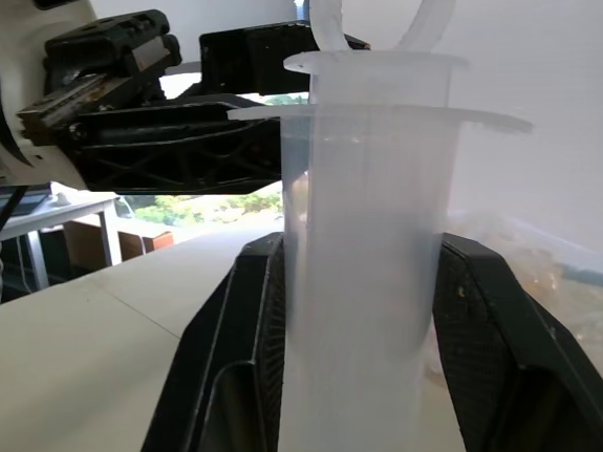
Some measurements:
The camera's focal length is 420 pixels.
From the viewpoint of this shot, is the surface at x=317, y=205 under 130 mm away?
yes
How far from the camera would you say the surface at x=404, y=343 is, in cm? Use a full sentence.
Looking through the camera, the surface at x=404, y=343 is about 9.0 cm away.
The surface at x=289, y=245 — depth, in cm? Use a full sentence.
The z-distance from the camera to the surface at x=289, y=245 is 9.0 cm.
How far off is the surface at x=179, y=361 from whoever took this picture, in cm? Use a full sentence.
Relative to the camera, the surface at x=179, y=361 sits at a depth of 6.1 cm.
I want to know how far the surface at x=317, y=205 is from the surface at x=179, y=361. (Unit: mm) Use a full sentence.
A string stretched from the surface at x=317, y=205 to the surface at x=179, y=361 would measure 40 mm.
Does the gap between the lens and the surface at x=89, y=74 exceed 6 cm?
yes
